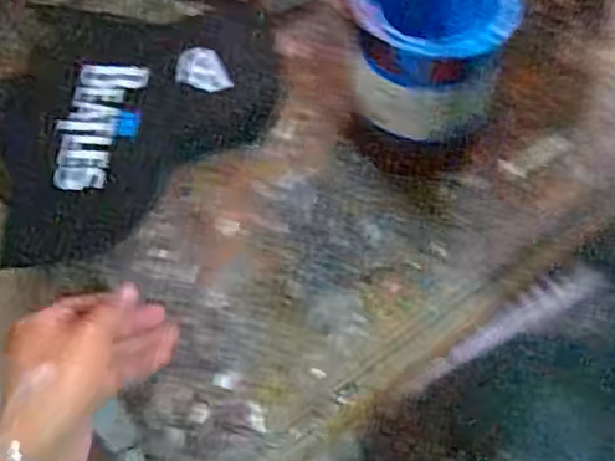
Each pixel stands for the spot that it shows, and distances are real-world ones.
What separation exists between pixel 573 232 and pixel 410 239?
12.5cm

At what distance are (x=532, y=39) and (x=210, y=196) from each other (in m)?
0.328

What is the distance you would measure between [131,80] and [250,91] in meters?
0.096

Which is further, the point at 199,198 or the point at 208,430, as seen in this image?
the point at 199,198

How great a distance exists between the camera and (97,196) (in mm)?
574

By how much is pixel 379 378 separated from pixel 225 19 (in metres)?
0.339

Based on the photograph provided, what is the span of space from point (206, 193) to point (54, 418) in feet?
0.698

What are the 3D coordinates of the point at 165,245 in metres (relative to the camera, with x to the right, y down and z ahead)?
(-0.104, 0.011, 0.573)

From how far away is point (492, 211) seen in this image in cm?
58.9

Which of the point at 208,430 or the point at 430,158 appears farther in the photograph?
the point at 430,158

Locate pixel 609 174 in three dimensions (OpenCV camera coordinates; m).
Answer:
(0.236, -0.044, 0.594)

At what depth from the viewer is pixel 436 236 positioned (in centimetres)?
57.8

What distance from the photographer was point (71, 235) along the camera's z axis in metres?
0.560

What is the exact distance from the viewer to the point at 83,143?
1.912 feet

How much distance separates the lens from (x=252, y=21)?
0.672 m

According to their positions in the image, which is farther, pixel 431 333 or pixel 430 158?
pixel 430 158

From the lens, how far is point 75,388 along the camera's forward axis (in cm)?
44.8

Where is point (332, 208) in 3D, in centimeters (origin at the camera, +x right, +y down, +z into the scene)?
(1.9, -1.7, 58.7)

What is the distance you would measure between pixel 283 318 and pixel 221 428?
85mm

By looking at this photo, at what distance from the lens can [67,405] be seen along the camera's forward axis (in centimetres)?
44.2

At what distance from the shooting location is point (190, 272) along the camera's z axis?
22.17 inches
